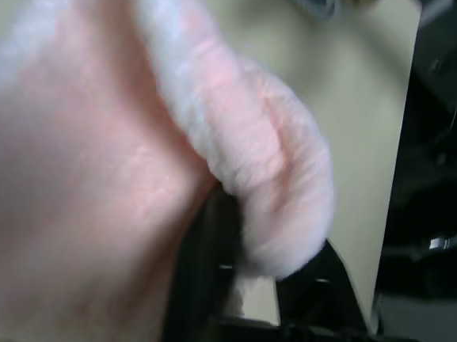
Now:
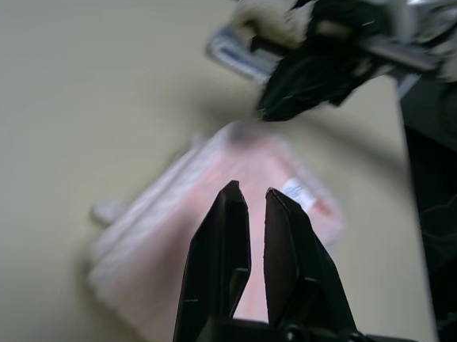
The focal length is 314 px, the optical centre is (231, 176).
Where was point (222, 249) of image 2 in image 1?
on the gripper
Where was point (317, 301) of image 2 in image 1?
on the gripper
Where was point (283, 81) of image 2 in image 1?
moved
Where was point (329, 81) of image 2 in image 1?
moved
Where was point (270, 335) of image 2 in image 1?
on the gripper
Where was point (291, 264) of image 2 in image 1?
on the gripper
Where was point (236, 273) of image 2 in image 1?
on the gripper
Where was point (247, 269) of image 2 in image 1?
on the gripper
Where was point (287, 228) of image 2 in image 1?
on the gripper
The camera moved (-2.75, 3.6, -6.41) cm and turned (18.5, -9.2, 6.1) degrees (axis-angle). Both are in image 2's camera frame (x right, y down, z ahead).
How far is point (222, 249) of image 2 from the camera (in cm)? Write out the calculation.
In image 1: it moves with the camera, so can't triangulate
Estimated depth ≈ 8.6 cm
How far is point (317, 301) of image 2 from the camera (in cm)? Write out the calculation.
In image 1: it moves with the camera, so can't triangulate
Estimated depth ≈ 7.7 cm
